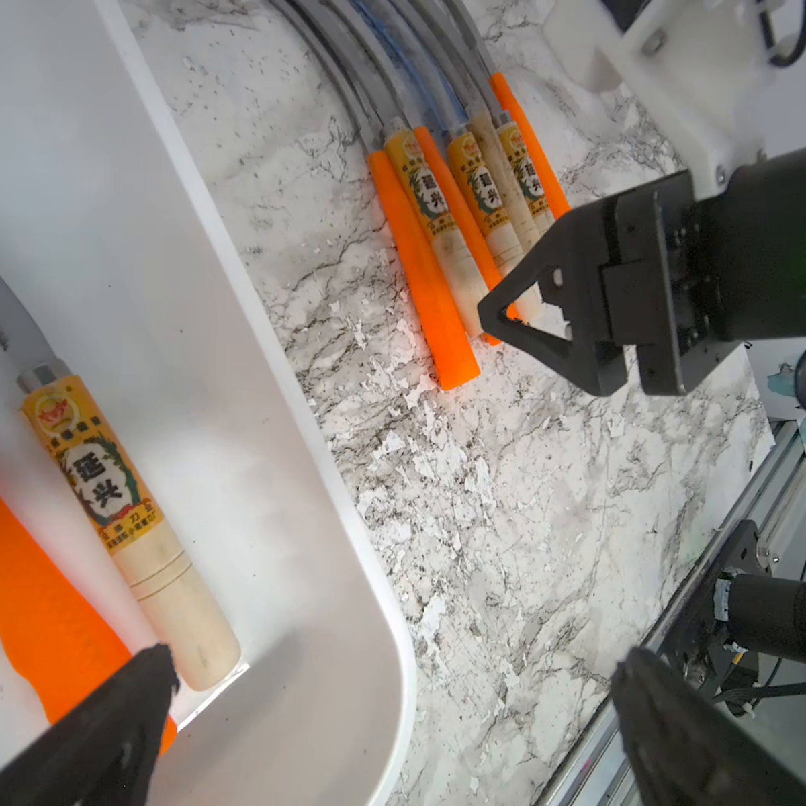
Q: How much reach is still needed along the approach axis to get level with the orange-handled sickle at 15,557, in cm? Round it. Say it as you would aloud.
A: Six centimetres.
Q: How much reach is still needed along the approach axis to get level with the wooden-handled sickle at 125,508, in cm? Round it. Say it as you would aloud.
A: Eight centimetres.
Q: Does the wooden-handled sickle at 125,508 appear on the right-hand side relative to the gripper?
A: No.
